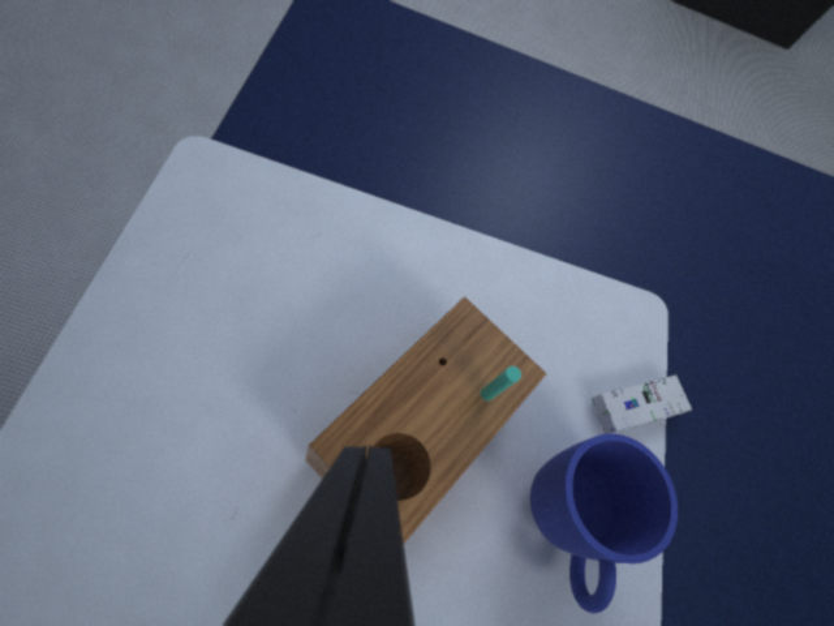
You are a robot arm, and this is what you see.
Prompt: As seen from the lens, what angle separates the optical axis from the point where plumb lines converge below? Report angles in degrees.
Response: 27

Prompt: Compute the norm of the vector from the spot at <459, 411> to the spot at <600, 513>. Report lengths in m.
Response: 0.145

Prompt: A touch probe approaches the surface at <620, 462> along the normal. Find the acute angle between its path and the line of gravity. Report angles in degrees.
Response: 87

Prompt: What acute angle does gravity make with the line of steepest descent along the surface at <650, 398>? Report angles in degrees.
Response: 90

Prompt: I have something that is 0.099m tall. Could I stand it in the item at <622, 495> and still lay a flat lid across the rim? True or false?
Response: False.

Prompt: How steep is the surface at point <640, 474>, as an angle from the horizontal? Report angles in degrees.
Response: 88

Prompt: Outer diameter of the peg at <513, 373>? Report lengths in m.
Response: 0.009

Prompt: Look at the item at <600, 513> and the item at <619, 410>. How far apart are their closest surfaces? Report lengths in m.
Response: 0.026

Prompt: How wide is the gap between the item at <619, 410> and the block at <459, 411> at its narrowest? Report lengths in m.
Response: 0.067

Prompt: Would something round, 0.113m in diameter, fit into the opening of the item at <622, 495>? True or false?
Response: False.

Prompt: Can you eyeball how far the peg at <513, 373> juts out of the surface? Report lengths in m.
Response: 0.044

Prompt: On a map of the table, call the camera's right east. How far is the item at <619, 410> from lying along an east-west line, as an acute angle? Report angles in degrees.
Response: 16

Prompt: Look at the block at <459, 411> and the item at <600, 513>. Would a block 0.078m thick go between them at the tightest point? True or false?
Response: False.

